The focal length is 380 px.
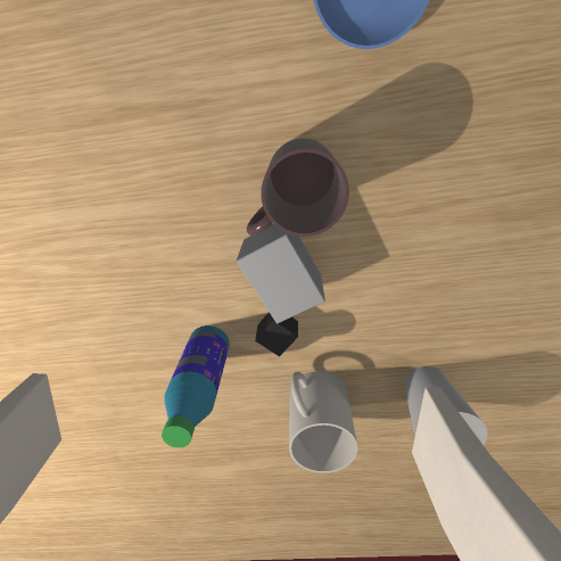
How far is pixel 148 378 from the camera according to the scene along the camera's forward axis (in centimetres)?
56.0

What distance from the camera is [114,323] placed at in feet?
1.712

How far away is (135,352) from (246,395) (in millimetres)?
173

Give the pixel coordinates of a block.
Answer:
[281, 272]

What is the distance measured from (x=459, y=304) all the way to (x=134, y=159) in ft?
1.430

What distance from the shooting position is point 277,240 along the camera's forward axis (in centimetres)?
38.7

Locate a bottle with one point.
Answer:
(195, 384)

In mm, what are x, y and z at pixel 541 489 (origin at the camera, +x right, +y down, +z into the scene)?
(422, 339, 631)

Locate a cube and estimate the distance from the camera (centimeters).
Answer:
(277, 333), 47.5 centimeters

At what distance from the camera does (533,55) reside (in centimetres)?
37.4

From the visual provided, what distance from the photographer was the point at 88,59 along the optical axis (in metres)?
0.385

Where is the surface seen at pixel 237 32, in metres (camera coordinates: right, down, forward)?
(-0.043, -0.248, 0.372)

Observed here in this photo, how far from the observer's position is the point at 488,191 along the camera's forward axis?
431mm

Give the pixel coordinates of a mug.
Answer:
(302, 190)

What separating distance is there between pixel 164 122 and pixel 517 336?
51.6 cm

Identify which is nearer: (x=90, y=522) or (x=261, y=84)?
(x=261, y=84)

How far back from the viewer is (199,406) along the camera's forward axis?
1.330 ft

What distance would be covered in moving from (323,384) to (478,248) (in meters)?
0.261

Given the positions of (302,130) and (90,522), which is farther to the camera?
(90,522)

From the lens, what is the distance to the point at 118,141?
41.9 centimetres

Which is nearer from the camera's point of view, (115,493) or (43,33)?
(43,33)
